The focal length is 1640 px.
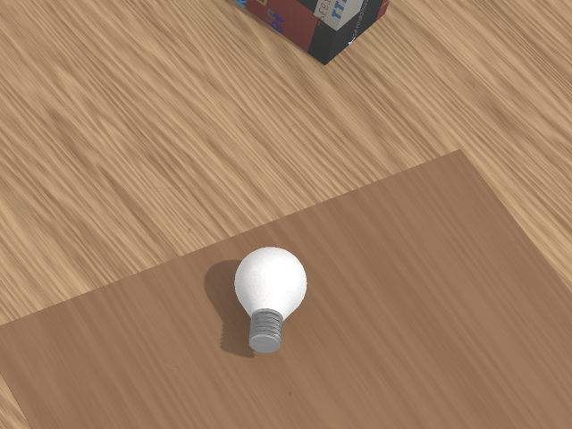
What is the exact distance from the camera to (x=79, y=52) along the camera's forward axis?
0.796 m

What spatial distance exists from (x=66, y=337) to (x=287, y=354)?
9.6 cm

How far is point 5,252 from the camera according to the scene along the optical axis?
2.356 feet

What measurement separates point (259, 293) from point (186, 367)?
4.5 cm

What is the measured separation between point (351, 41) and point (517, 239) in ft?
0.448

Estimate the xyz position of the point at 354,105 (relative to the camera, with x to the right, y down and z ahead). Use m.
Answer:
(0.034, -0.054, 0.811)

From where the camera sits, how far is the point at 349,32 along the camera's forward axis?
0.822 m

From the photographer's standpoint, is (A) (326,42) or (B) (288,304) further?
(A) (326,42)

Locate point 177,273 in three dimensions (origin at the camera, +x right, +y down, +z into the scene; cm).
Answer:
(-4.8, 2.6, 72.9)

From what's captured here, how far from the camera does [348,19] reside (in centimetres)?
80.5

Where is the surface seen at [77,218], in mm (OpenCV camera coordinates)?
(-94, 2, 737)

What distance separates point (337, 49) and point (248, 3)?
5.1cm

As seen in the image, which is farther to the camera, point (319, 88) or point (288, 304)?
point (319, 88)

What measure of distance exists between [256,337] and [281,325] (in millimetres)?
15

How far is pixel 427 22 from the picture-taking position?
85.6cm

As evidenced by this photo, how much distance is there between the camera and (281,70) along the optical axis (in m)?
0.815

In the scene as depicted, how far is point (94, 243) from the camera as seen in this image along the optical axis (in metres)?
0.730

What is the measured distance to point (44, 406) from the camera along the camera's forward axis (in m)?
0.676

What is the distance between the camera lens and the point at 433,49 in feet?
2.773

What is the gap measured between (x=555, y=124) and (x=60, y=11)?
255mm

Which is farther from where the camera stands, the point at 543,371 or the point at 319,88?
the point at 319,88
